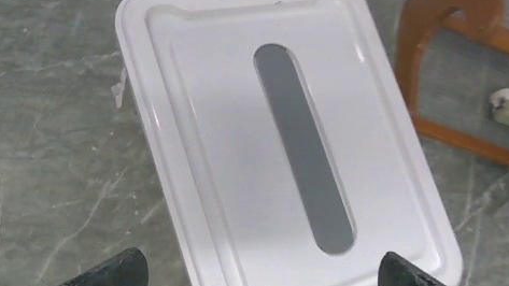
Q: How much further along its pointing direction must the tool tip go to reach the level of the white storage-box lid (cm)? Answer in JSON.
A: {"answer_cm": 15.3}
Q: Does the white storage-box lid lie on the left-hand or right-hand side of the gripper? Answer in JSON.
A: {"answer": "right"}
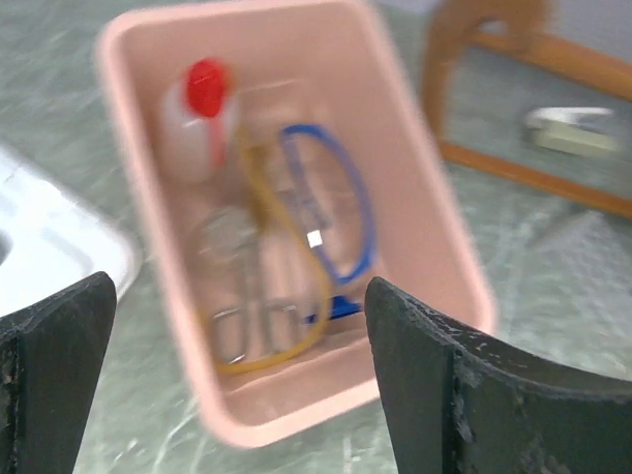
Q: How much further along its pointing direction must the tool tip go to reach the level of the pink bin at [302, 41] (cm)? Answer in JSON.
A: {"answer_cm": 27.8}
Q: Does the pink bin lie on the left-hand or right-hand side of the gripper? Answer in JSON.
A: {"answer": "right"}
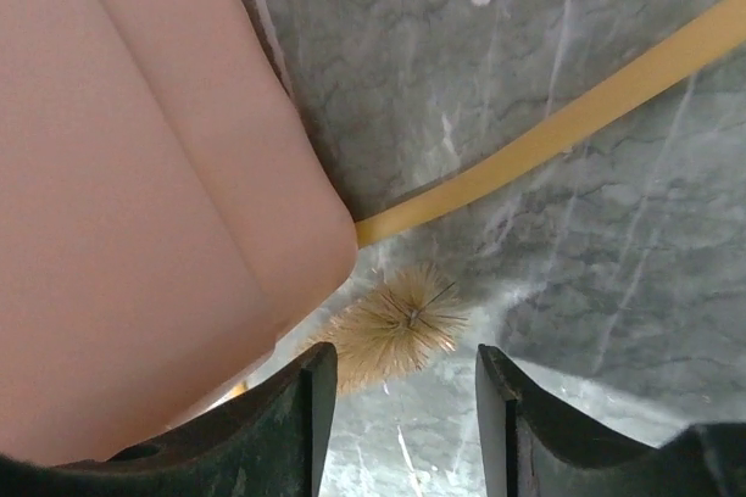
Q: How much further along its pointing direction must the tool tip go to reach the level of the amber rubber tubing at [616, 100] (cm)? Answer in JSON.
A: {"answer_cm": 1.0}
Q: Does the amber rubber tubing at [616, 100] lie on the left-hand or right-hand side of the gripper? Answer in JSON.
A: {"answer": "right"}
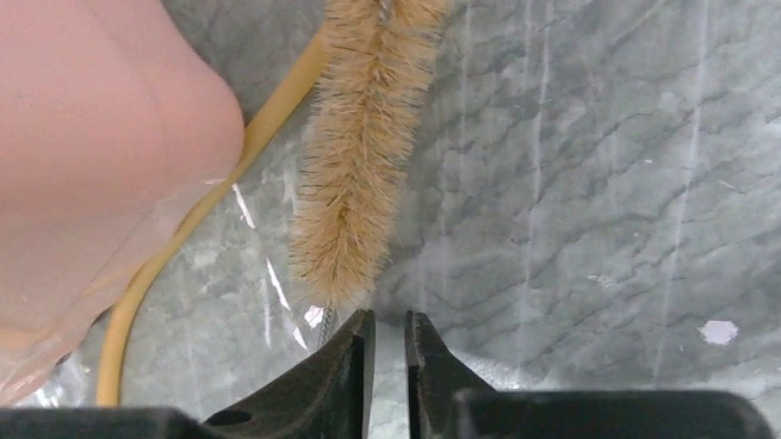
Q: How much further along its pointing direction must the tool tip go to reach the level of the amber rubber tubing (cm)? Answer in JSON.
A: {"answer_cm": 4.7}
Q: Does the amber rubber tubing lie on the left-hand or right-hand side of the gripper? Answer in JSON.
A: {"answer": "left"}
